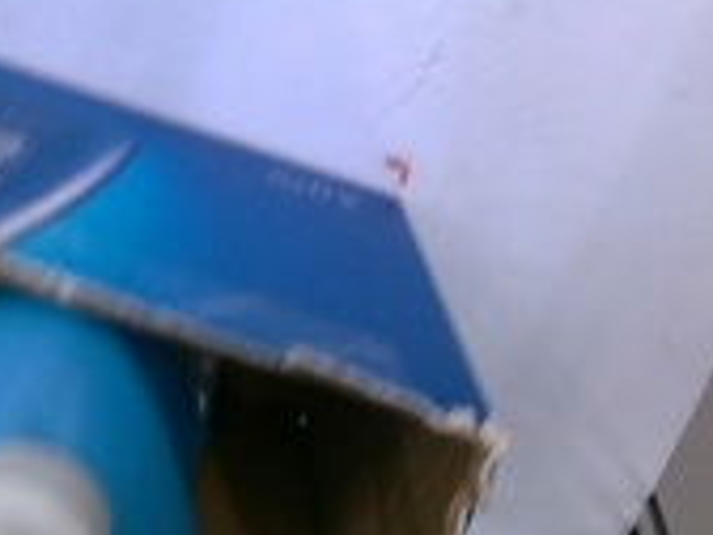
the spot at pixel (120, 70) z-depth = 31.2 cm.
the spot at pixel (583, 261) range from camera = 35.6 cm.
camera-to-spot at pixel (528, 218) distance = 34.7 cm.
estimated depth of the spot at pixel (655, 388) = 37.8 cm.
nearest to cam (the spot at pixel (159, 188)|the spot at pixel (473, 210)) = The spot at pixel (159, 188).
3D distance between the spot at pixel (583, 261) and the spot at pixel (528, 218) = 2.8 cm.
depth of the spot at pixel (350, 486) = 27.2 cm.
